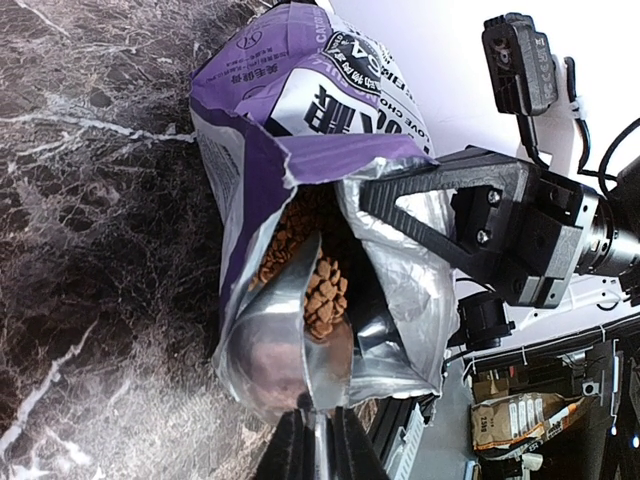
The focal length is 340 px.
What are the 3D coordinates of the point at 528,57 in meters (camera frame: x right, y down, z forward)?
(0.107, -0.090, 0.129)

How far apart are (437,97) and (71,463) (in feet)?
2.35

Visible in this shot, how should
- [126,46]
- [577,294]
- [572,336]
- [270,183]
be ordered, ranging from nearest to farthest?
1. [270,183]
2. [126,46]
3. [577,294]
4. [572,336]

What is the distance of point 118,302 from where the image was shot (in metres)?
0.16

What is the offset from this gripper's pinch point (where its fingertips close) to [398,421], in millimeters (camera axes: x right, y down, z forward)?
(108, 174, 292)

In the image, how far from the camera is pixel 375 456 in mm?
65

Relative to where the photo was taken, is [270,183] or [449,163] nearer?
[270,183]

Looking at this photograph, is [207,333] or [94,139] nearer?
[94,139]

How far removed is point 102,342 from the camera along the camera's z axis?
0.482ft

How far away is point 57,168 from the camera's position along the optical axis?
0.15 meters

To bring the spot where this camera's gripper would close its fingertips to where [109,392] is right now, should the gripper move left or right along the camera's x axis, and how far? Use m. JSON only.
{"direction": "left", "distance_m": 0.104}

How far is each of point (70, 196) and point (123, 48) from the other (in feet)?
0.42

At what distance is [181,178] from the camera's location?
223 mm

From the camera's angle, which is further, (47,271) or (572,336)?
(572,336)

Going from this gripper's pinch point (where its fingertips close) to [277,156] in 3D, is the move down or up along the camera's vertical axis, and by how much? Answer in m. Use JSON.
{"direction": "up", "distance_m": 0.079}

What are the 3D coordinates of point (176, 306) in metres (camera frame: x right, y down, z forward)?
(-0.081, 0.039, 0.193)

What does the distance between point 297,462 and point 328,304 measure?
0.329 ft

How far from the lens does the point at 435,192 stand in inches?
6.37

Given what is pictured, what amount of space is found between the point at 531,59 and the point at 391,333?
0.18m

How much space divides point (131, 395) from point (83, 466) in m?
0.05

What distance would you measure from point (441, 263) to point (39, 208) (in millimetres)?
218

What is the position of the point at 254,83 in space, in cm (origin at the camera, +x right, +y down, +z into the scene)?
(-3.6, -9.8, 19.7)

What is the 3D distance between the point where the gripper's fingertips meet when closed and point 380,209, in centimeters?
10.1

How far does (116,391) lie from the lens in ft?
0.47

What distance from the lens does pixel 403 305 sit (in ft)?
0.63

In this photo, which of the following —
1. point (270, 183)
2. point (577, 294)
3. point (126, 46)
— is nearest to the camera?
point (270, 183)

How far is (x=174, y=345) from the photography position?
0.18 m
